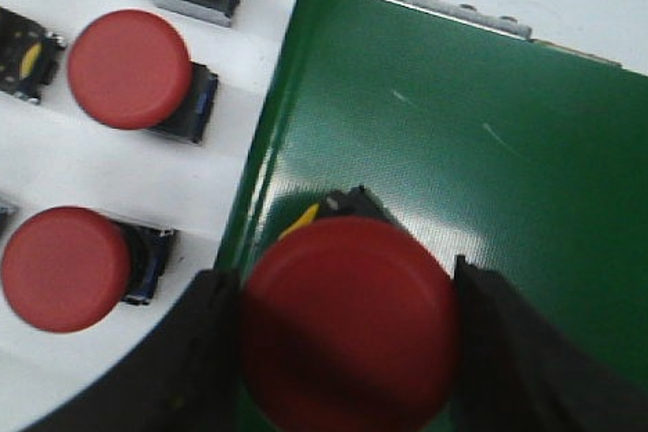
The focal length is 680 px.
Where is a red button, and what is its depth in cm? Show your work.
Location: (349, 330)
Edge pixels: (243, 336), (457, 336)
Size in the image = 457 - 243 = 214 px
Physical size ≈ 3.6 cm
Distance = focal length * physical size / size in the image = 680 * 3.6 / 214 = 11.4 cm
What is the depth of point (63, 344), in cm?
27.9
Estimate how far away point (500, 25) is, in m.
0.23
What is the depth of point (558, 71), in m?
0.23
